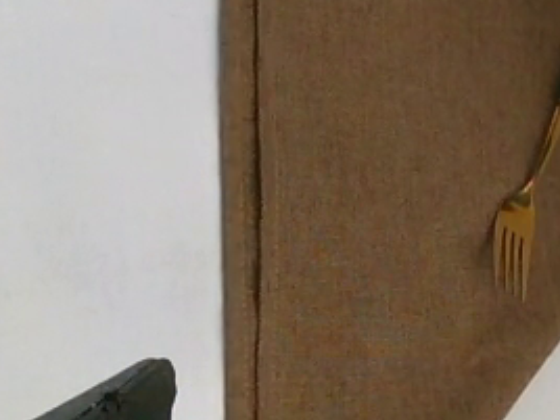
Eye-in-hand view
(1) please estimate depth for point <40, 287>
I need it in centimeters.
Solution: 30.8 centimeters.
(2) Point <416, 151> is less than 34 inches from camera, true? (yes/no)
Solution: Yes.
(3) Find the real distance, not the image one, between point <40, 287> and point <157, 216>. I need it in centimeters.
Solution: 5.0 centimeters.
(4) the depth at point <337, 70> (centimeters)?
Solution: 36.3 centimeters.
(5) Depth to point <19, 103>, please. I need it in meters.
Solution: 0.314 meters.
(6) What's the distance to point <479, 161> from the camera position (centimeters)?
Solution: 38.7 centimeters.
